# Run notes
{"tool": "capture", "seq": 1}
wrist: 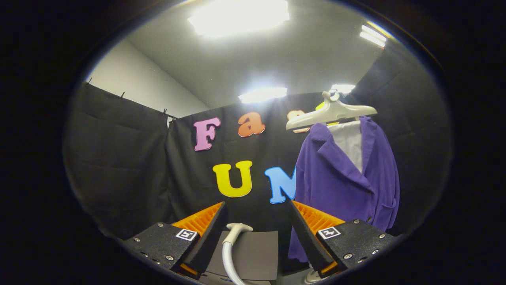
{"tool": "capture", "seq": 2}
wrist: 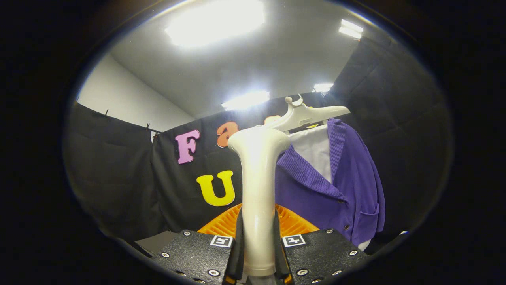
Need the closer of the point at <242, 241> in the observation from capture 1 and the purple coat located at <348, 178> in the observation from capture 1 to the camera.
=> I'd say the purple coat located at <348, 178> in the observation from capture 1.
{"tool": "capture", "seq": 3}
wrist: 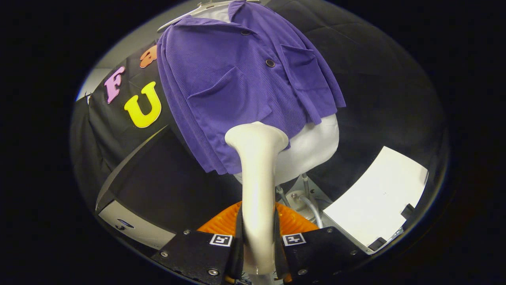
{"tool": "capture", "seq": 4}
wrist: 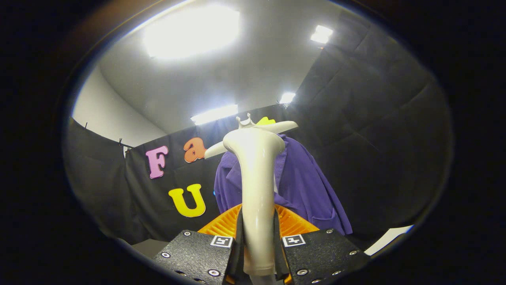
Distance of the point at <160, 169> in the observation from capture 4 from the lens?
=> About 34.9 inches.
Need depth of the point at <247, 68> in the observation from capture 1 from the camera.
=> Close to 76.2 inches.
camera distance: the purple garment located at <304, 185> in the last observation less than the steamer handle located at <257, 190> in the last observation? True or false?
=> false
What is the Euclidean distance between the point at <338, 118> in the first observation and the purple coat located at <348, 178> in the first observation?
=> Looks like 8.9 inches.
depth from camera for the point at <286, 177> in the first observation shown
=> About 33.1 inches.
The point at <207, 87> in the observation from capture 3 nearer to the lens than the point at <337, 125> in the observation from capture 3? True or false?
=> true
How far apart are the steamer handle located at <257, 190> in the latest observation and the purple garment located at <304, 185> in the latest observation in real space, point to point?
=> ~12.1 inches
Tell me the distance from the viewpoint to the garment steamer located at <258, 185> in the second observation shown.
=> Roughly 4.6 inches.
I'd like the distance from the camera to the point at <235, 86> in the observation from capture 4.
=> Approximately 91.5 inches.
